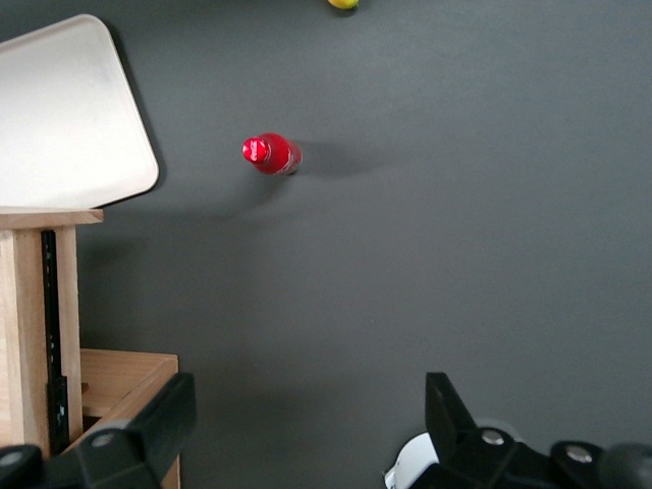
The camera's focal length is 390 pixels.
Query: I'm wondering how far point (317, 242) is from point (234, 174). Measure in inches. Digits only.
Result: 7
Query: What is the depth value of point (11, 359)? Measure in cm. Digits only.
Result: 37
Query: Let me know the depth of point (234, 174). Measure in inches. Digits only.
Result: 24
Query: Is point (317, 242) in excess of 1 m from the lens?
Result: no
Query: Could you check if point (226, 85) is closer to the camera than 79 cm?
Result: yes
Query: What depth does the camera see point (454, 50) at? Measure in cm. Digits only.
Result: 55
